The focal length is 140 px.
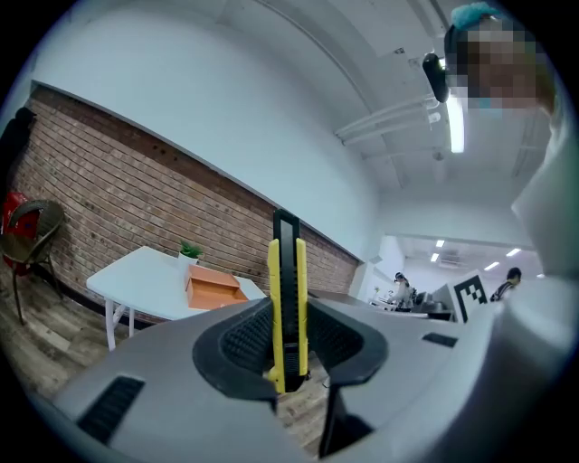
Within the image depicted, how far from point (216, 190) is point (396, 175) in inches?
121.67

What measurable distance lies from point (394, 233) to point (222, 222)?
112.65 inches

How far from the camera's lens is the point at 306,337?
0.100m

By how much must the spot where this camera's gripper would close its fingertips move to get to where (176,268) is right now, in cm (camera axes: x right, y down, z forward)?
(-64.2, 15.0, 51.1)

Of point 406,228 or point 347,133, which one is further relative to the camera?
point 406,228

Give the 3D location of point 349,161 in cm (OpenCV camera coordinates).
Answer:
(92.3, -110.1, 189.9)

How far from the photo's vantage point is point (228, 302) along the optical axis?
1.554ft

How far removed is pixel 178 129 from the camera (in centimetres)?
64.8

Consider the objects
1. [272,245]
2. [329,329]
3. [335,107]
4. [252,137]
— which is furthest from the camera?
[335,107]

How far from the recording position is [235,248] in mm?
1122

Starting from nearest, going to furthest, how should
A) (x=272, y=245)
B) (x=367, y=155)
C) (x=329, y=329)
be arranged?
(x=329, y=329)
(x=272, y=245)
(x=367, y=155)

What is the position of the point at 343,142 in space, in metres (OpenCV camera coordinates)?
(0.790, -1.340, 1.758)

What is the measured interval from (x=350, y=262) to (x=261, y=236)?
1.841 meters

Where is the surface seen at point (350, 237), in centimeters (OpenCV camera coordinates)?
(93.2, 8.8, 201.8)

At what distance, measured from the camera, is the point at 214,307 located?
43.1 centimetres

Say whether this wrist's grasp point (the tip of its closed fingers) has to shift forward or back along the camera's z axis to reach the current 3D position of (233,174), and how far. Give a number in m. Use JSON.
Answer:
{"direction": "forward", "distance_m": 0.826}

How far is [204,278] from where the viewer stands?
1.740ft

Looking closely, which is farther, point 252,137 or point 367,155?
point 367,155

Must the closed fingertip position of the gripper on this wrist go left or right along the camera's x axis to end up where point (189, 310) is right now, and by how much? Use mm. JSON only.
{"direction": "left", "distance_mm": 350}

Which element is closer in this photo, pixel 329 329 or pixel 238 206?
pixel 329 329

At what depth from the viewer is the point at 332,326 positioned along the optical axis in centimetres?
7.4

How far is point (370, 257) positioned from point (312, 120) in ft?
8.136

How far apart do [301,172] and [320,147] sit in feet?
1.638

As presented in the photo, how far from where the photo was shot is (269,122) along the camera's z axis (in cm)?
105.7

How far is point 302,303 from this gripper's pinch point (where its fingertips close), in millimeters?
8

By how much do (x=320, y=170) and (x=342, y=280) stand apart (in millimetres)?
1846

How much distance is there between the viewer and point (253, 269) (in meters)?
1.236
